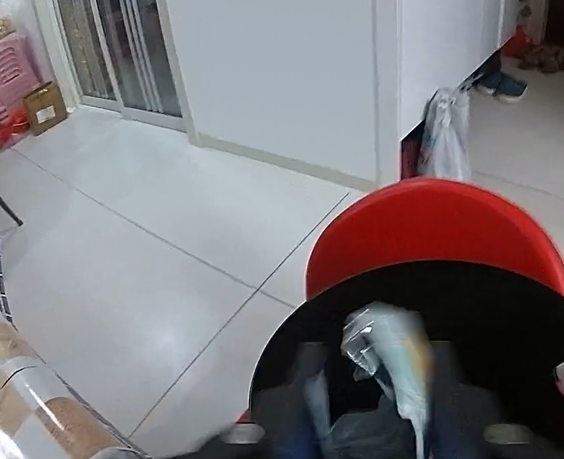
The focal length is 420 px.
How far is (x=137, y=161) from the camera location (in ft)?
5.559

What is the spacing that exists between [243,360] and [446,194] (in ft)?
2.246

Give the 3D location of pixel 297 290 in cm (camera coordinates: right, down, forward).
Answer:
(3.6, 15.0, 103.3)

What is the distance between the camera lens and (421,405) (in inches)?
3.62

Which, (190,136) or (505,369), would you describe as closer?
(505,369)

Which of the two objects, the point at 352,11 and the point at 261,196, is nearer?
the point at 352,11

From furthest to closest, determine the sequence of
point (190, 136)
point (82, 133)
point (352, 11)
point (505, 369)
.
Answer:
point (82, 133), point (190, 136), point (352, 11), point (505, 369)

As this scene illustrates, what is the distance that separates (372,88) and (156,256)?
2.548 feet

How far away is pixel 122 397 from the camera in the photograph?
2.909ft

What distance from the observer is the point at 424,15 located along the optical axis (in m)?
0.959

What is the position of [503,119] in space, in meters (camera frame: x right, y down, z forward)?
(0.890, -0.470, 1.511)

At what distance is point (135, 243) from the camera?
1292mm

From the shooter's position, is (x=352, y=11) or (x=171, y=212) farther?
(x=171, y=212)

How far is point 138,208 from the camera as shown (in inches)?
56.44

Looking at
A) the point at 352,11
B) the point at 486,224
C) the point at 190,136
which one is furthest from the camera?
the point at 190,136

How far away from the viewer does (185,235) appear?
1.269 metres

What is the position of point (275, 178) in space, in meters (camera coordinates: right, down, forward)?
(-0.024, -0.168, 1.402)

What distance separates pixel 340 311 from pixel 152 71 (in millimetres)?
1758

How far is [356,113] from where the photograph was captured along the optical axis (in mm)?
1111

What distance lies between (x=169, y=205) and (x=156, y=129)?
66.9cm

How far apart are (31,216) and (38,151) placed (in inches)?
27.73

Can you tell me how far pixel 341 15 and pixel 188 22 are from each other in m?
0.599

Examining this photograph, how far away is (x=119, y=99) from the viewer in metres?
2.075
